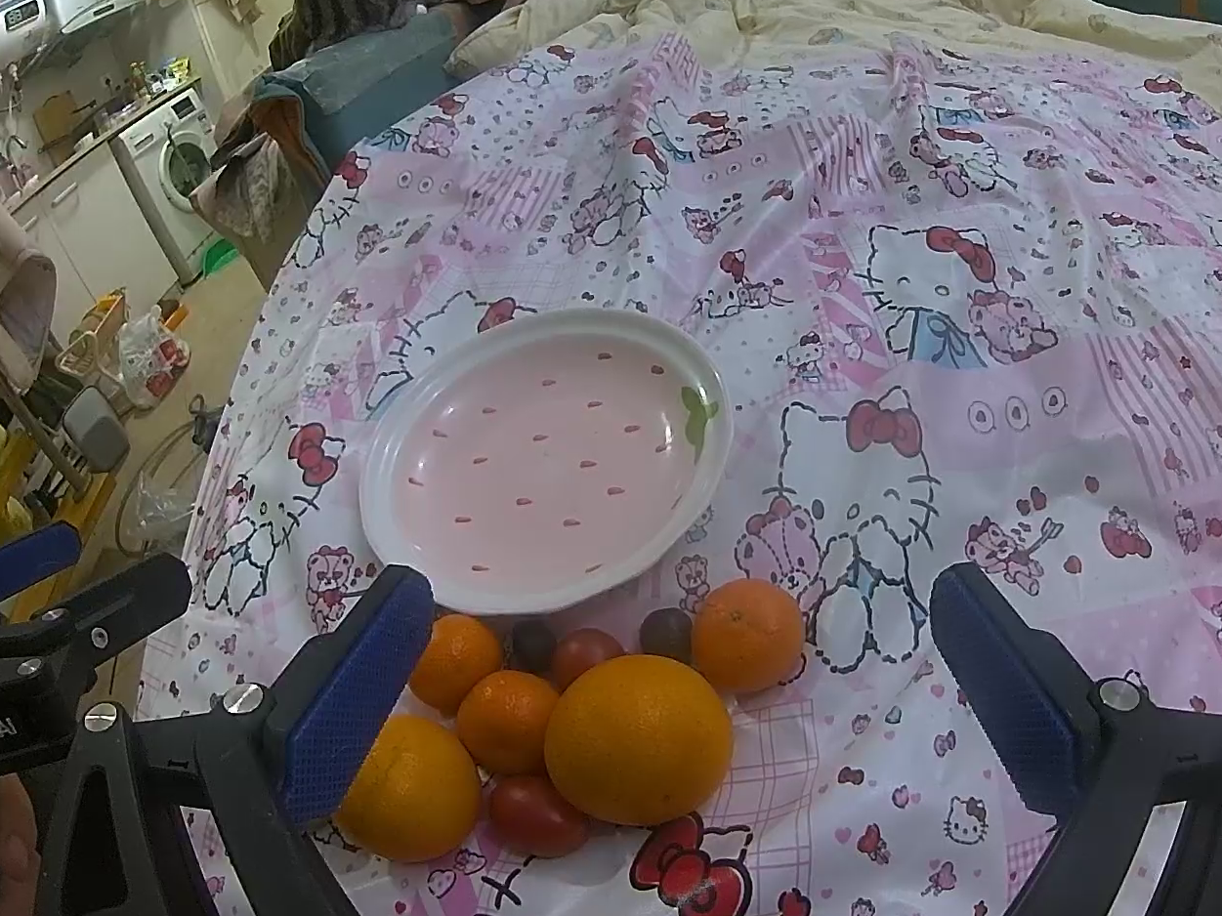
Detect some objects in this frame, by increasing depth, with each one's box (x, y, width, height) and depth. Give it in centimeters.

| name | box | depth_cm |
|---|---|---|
| orange fruit | [334, 715, 147, 147] | 15.5 |
| orange fruit | [544, 654, 189, 173] | 16.6 |
| red cherry tomato | [487, 775, 102, 82] | 16.8 |
| orange fruit | [456, 670, 103, 105] | 19.0 |
| orange fruit | [692, 578, 112, 114] | 20.2 |
| orange fruit | [409, 613, 94, 103] | 21.1 |
| red cherry tomato | [551, 628, 74, 63] | 21.9 |
| dark purple grape | [640, 607, 53, 58] | 22.9 |
| dark purple grape | [508, 618, 49, 58] | 22.9 |
| pink plate | [360, 309, 372, 306] | 31.9 |

